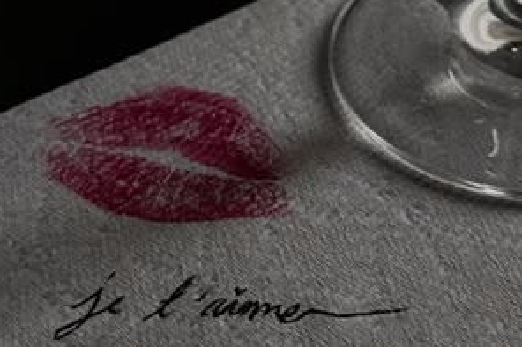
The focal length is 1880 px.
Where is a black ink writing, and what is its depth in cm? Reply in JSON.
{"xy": [214, 307], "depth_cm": 31.4}
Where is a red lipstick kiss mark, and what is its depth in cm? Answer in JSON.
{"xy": [152, 154], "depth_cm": 34.5}
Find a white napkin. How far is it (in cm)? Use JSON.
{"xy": [246, 284], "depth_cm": 31.9}
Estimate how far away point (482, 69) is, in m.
0.378
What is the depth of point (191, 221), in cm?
33.1
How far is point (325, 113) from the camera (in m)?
0.361
